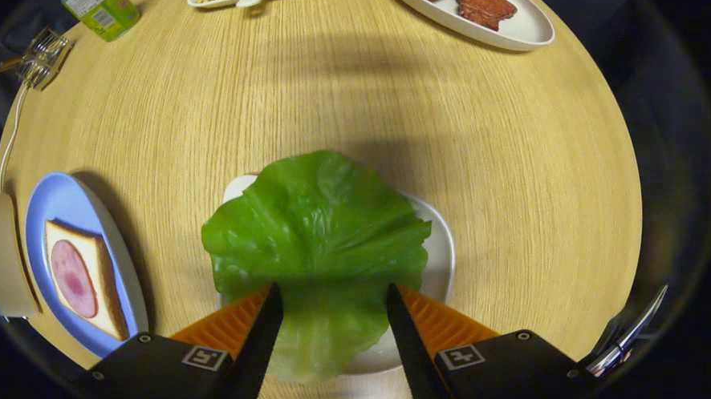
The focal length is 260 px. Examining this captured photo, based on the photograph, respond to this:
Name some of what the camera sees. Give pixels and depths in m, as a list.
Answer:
- broad crinkled green lettuce leaf [317,232]: 0.132 m
- white tray [440,248]: 0.157 m

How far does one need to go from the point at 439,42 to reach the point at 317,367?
0.947 feet

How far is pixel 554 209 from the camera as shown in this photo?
0.578ft

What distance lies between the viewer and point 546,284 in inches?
6.69

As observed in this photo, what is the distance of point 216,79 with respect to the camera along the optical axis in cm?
16.6

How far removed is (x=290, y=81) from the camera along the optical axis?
0.556 ft

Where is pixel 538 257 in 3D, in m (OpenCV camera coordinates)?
(0.148, 0.056, 0.171)

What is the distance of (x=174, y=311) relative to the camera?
151mm

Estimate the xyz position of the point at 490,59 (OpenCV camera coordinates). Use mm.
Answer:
(124, -140, 180)

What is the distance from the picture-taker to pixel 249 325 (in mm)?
97

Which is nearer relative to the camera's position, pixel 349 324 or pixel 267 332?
pixel 267 332

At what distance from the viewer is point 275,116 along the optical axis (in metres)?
0.167

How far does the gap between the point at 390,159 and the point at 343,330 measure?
124 millimetres

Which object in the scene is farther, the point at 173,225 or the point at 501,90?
the point at 501,90

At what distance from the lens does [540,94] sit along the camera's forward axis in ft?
0.597

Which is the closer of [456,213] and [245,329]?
[245,329]

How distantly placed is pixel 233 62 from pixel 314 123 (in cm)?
9.7

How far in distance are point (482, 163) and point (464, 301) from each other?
0.114m
